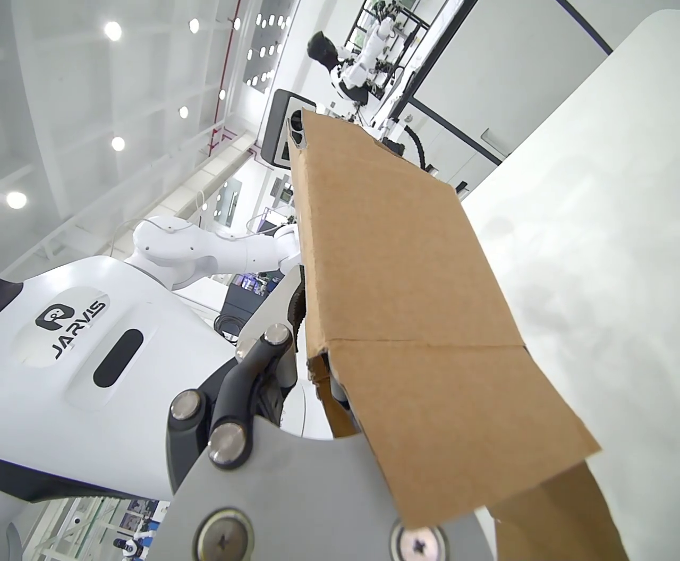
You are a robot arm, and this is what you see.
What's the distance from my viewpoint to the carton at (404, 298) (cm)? About 7.9 cm
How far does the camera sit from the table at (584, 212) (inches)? About 12.8 in
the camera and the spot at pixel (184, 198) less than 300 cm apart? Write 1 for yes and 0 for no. 0
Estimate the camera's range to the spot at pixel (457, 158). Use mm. About 774 mm
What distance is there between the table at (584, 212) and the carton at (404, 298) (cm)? About 42.5 cm
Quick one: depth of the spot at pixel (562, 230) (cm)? About 34.7 cm
